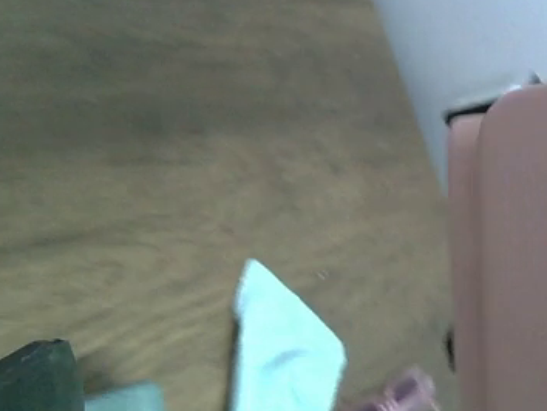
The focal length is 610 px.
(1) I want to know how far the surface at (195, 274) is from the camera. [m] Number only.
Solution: 0.445
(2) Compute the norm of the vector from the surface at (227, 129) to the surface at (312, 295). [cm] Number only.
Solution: 16.3
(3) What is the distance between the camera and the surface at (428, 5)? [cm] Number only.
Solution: 84.7
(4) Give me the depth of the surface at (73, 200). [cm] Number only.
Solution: 38.8
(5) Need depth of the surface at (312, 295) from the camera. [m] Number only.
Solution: 0.540
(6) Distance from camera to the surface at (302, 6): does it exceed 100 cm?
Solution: no
